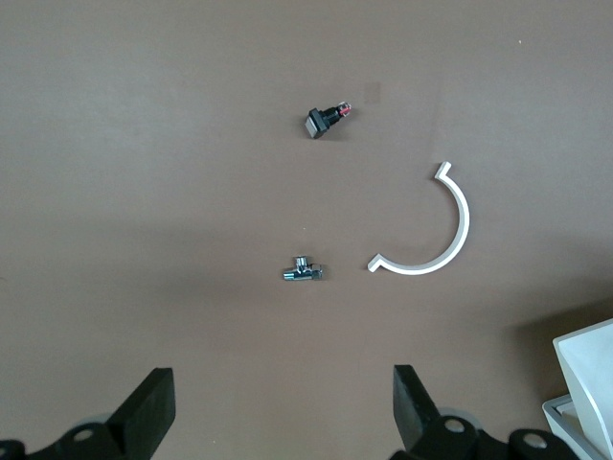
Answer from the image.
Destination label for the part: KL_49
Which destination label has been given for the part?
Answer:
KL_49
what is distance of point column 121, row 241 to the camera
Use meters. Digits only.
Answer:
0.60
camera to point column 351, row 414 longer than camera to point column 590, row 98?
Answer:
yes
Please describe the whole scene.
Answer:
A plain greyish-brown surface holds a white curved piece, a shiny T-shaped metal fitting and a small black component with a pale face. Two black gripper fingers enter from the bottom edge. Part of a white container is visible at the lower right.
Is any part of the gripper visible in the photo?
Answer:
Yes, it is.
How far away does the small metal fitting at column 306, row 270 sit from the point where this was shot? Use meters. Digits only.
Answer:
0.57
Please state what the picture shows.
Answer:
The picture shows a few small parts spread out on a plain surface, viewed from above a robotic gripper, with a white container partly visible at one side.
